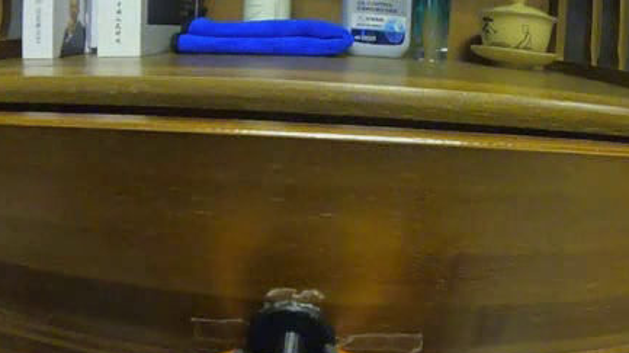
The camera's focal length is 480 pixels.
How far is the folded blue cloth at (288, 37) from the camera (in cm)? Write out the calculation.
Physical size ≈ 13.6 cm
Opposite edges: (177, 37), (352, 37)
Size in the image = 352 − 177 = 175 px
Distance from the camera = focal length × physical size / size in the image = 480 × 13.6 / 175 = 37.3 cm
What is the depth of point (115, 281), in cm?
15.3
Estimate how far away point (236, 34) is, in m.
0.35
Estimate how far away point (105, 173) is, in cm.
14.1
